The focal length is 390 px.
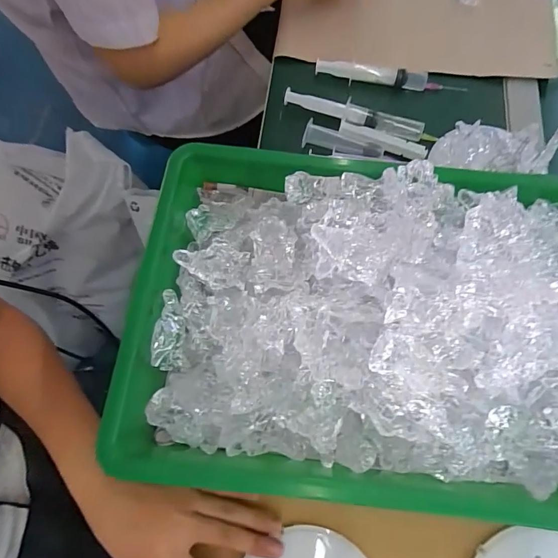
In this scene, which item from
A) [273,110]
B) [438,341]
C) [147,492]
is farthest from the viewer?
[273,110]

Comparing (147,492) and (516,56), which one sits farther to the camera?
(516,56)

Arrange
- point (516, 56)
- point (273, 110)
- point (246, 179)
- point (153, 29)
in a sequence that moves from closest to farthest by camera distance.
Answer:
1. point (246, 179)
2. point (153, 29)
3. point (273, 110)
4. point (516, 56)

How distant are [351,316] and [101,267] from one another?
2.358ft

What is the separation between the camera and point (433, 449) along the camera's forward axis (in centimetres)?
29.4

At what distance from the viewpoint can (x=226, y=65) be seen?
0.606 meters

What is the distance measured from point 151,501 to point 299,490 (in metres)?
0.128

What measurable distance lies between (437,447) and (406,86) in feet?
1.356

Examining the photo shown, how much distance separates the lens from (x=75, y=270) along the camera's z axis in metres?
0.883

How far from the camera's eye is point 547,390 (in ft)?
0.916

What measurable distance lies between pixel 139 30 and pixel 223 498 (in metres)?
0.482

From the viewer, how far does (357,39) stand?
69.5cm

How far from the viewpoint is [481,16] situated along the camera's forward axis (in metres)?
0.621

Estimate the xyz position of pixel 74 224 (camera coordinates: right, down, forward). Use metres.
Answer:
(-0.385, -0.104, 0.748)

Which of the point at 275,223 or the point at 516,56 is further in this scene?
the point at 516,56

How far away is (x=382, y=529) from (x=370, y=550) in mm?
20

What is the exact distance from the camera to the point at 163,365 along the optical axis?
319 mm

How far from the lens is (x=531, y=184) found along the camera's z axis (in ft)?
1.088

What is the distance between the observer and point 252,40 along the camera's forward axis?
0.616 metres

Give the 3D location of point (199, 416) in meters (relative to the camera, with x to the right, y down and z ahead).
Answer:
(-0.064, 0.111, 0.321)

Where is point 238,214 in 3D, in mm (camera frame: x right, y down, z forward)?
(-37, -62, 363)

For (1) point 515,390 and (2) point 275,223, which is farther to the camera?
(2) point 275,223

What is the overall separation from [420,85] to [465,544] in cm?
48.7
